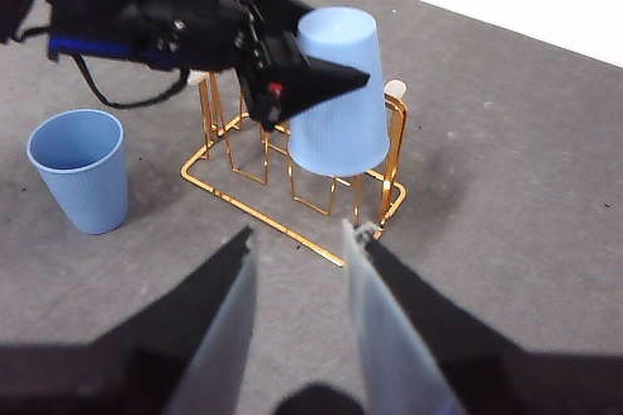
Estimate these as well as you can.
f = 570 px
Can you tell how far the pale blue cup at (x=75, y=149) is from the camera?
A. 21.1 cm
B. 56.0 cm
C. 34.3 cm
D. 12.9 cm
B. 56.0 cm
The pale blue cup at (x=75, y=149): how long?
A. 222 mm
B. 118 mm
B. 118 mm
